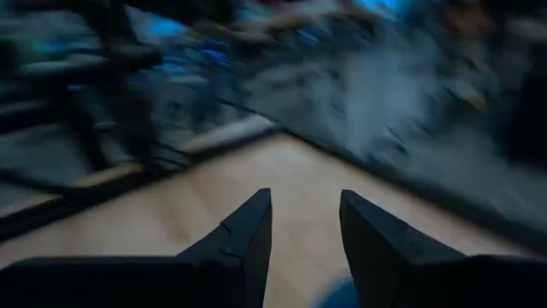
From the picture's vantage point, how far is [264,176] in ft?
1.971

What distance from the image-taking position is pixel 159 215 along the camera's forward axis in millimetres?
531

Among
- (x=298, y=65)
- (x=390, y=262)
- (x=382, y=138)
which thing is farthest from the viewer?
(x=298, y=65)

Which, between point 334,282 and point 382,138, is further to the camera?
point 382,138

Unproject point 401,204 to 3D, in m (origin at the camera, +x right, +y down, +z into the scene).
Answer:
(0.209, 0.080, 0.457)

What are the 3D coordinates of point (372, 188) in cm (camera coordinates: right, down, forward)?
(17.8, 6.1, 50.7)

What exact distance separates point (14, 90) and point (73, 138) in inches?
7.46

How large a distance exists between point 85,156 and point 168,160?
0.390 m

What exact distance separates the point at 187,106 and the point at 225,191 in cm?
172.5

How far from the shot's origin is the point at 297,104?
3.279 metres

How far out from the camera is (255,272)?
0.246 ft

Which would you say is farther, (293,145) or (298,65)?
(298,65)

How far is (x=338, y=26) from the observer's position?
2.672 meters

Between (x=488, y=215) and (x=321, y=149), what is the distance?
13.89 inches

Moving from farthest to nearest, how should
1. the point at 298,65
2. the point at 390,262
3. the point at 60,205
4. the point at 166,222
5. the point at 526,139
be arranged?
the point at 298,65 → the point at 526,139 → the point at 60,205 → the point at 166,222 → the point at 390,262

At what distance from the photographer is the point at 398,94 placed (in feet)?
8.510

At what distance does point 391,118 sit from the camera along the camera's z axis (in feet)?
8.082

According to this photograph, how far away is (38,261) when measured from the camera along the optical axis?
37 mm

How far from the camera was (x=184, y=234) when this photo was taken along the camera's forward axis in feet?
1.536

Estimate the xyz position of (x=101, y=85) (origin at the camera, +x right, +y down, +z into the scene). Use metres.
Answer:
(-0.327, -0.133, 0.516)

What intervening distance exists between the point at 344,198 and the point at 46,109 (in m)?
0.969

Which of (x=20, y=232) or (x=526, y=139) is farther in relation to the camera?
(x=526, y=139)

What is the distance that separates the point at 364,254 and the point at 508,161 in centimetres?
200.8
